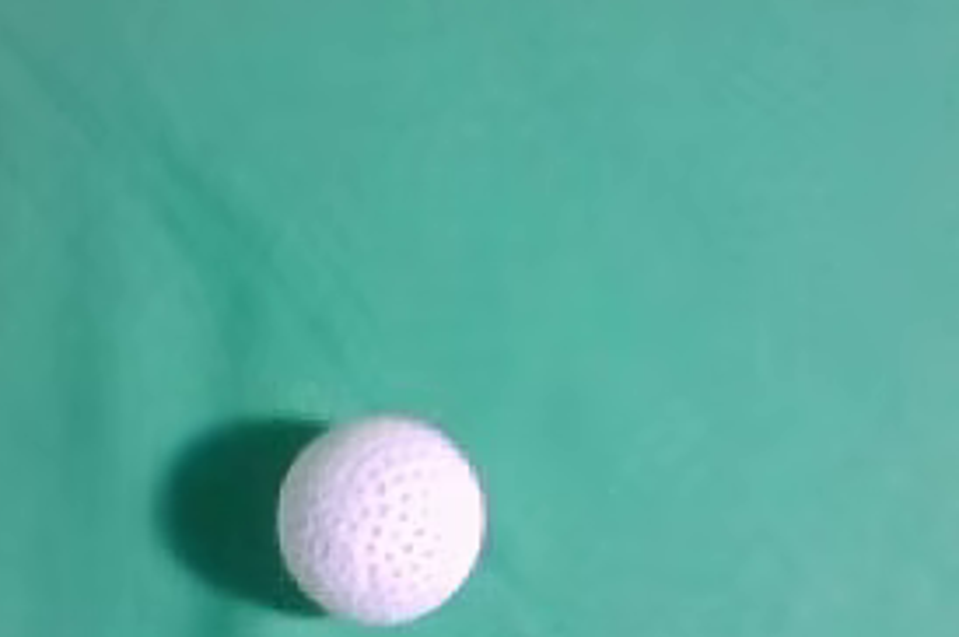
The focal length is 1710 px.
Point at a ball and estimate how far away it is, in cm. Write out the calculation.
Position in the image: (379, 512)
Endpoints: (278, 521), (484, 521)
Size in the image = 484 - 278 = 206 px
Physical size ≈ 3.9 cm
Depth = focal length * physical size / size in the image = 1710 * 3.9 / 206 = 32.4 cm
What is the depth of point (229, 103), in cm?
36.9
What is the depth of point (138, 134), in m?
0.368
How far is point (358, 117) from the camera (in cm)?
37.0
